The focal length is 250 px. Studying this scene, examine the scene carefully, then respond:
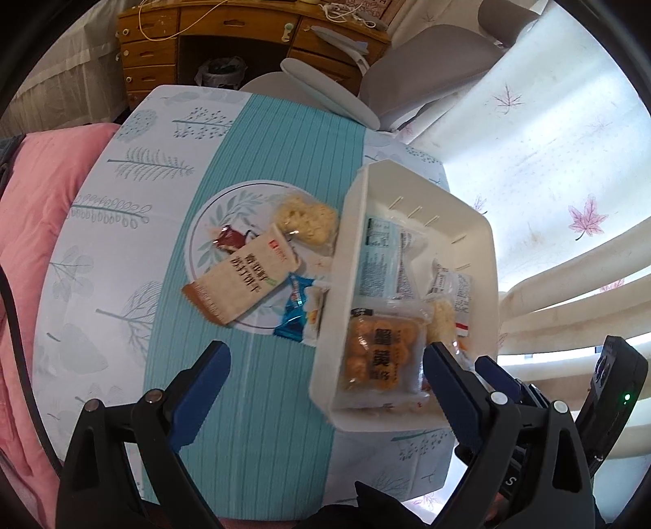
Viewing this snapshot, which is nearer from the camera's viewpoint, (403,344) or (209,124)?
(403,344)

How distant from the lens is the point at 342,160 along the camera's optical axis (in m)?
0.39

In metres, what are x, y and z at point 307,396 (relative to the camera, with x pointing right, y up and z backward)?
(-0.019, -0.140, -0.268)

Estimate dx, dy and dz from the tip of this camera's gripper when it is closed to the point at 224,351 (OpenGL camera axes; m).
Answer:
(-0.044, 0.001, 0.028)

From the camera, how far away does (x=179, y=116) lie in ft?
1.01

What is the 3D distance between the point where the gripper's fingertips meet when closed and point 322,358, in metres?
0.13

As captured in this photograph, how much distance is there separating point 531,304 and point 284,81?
961mm

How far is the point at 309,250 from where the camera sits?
32.1 centimetres

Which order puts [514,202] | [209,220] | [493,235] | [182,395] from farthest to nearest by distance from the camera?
[493,235] > [514,202] > [209,220] > [182,395]

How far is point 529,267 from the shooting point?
28.1cm

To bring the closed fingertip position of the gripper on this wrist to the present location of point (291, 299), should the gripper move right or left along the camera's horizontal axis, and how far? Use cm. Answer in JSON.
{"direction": "left", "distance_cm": 3.5}

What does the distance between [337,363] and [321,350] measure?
0.189 ft

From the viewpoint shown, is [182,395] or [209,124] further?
[209,124]

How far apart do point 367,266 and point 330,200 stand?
0.12 metres

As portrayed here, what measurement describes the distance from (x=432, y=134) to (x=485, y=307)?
1.185 feet

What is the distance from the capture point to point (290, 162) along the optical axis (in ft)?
1.15

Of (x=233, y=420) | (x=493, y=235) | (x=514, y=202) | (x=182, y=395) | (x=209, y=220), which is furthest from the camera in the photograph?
(x=493, y=235)

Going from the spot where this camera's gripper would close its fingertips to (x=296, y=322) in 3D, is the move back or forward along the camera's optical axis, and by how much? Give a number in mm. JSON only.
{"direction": "forward", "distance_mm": 138}

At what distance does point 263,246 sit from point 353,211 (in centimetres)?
11.0

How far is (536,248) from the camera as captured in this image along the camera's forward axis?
10.61 inches

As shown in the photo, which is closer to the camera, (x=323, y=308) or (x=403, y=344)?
(x=403, y=344)

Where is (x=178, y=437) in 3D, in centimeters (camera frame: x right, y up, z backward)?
(-4.7, -5.2, -5.9)

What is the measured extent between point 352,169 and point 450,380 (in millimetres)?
377

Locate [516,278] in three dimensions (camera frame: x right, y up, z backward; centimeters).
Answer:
(29.6, -0.3, -30.3)

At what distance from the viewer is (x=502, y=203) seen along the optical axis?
339mm

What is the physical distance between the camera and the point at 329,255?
0.32 metres

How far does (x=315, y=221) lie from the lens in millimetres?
301
